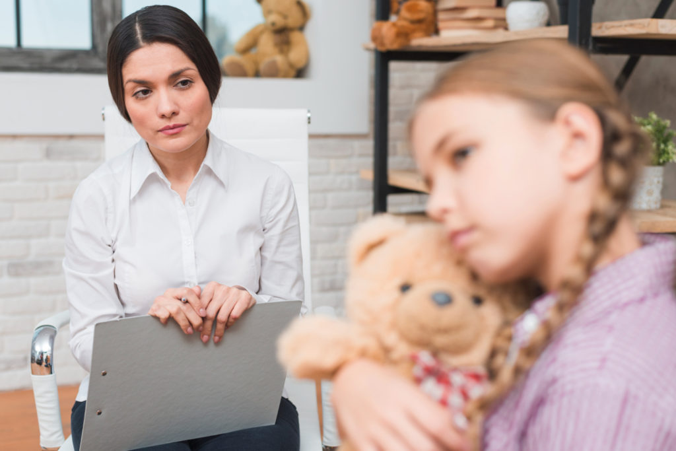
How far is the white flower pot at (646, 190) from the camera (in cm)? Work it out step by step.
Edges: (650, 165), (646, 210)
Real size ≈ 10.9 cm
Size in pixels = sqrt((650 - 646)^2 + (210 - 165)^2) = 45 px
Focal length ≈ 630 px
Depth = focal length * real size / size in pixels = 630 * 10.9 / 45 = 152.6 cm
